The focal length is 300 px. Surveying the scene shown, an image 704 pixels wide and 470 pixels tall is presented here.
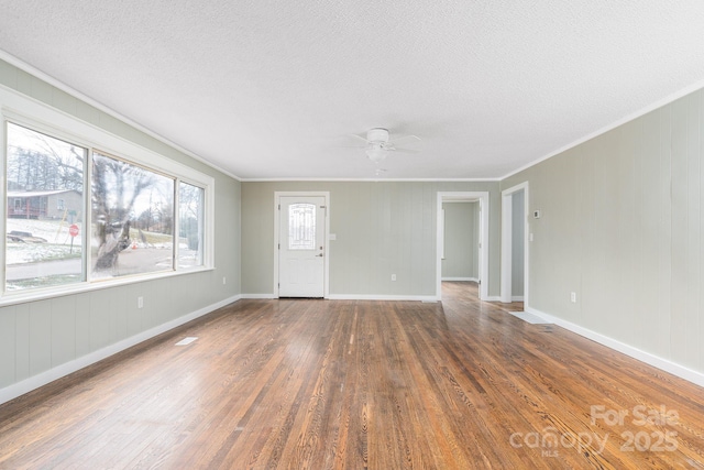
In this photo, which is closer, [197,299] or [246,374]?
[246,374]

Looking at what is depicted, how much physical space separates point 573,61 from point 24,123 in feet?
12.8

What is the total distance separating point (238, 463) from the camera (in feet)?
4.88

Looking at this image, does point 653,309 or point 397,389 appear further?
point 653,309

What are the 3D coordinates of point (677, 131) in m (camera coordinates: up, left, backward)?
(0.88, -2.77, -2.56)

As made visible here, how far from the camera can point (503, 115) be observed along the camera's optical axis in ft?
9.55

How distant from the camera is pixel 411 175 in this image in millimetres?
5590

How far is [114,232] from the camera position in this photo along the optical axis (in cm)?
308

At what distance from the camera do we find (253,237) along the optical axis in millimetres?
6008

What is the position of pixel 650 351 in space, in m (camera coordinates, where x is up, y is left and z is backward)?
(-1.07, -2.75, -2.76)

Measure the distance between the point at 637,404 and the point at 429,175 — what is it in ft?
13.9

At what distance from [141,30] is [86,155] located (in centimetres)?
157

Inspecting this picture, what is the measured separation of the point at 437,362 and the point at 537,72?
250cm

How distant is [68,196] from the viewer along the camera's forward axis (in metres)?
2.55

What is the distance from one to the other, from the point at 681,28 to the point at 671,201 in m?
1.55

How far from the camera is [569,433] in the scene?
69.1 inches

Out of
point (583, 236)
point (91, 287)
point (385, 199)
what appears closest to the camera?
point (91, 287)

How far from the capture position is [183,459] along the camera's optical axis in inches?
59.6

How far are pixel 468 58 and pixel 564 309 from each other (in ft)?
11.7

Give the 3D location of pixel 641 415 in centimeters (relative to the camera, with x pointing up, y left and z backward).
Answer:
(-116, -187, -194)

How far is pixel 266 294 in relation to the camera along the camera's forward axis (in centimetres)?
599

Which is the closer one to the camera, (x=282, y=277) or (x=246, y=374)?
(x=246, y=374)

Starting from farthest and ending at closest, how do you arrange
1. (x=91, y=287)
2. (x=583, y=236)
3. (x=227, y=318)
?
(x=227, y=318) > (x=583, y=236) > (x=91, y=287)
